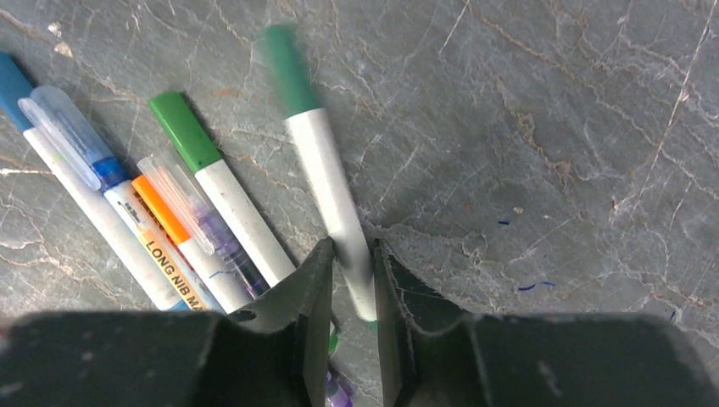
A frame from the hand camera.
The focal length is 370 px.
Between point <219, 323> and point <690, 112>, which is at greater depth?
Point <690, 112>
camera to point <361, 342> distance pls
0.167 m
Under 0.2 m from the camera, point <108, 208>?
Yes
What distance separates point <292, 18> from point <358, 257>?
0.093 m
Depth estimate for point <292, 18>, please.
0.130 m
